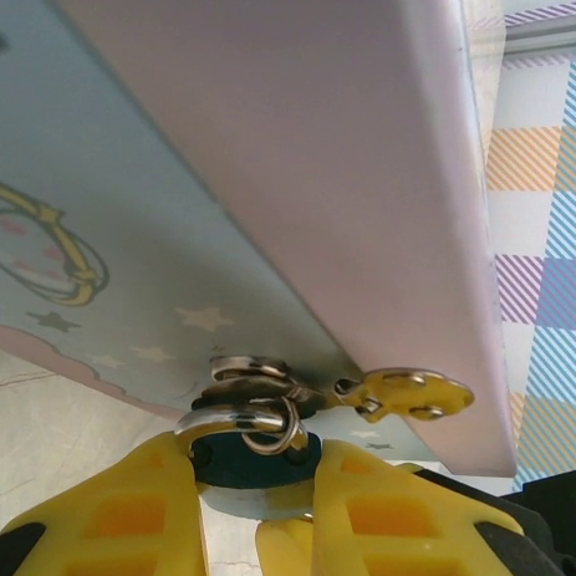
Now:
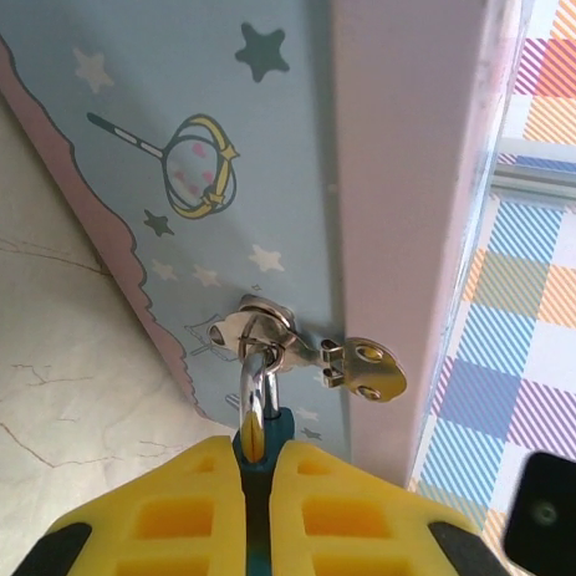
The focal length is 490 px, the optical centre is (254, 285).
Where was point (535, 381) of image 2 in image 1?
out of view
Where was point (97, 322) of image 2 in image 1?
[12, 431]
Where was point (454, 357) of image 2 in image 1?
[544, 257]
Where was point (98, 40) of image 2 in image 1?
out of view
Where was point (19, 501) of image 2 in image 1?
out of view
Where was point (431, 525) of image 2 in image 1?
on the gripper
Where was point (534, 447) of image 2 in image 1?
out of view
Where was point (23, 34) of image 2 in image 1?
out of view
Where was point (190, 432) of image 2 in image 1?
hidden
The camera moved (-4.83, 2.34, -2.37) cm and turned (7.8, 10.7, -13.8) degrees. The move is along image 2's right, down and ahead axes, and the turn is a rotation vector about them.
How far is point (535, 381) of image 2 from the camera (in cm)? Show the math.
Match in image 1: out of view, so can't triangulate
Depth: about 65.4 cm
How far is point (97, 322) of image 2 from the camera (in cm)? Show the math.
Match in image 1: (12, 431)
Lens distortion: small
Without the rotation = (12, 431) rotated by (-7.8, -10.7, 13.8) degrees = (-174, 445)
Disparity in x = -174 - 97 = -271 px
Pixels from centre = -174 - 254 = -428 px
Depth = (focal length * move right - pixels from centre * move ahead) / disparity = (490 * (-4.83) - (-428) * (-2.37)) / (-271) = (-2366.7 - 1014.36) / (-271) = -3381.06 / (-271) = 12.5 cm
